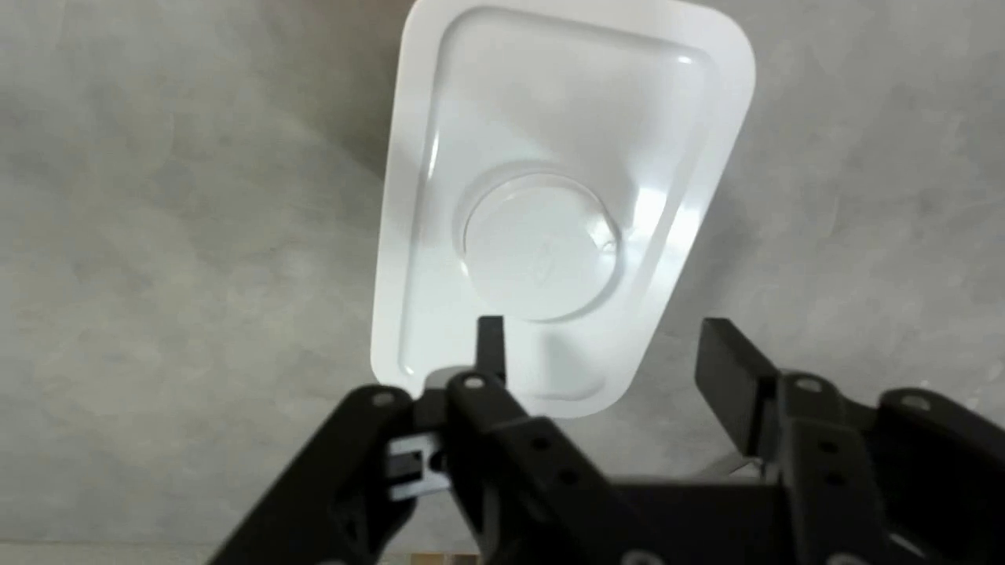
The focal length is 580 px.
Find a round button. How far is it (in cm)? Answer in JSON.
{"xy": [542, 247], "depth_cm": 19.3}
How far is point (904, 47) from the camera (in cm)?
32.7
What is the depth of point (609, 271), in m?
0.202
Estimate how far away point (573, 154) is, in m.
0.178
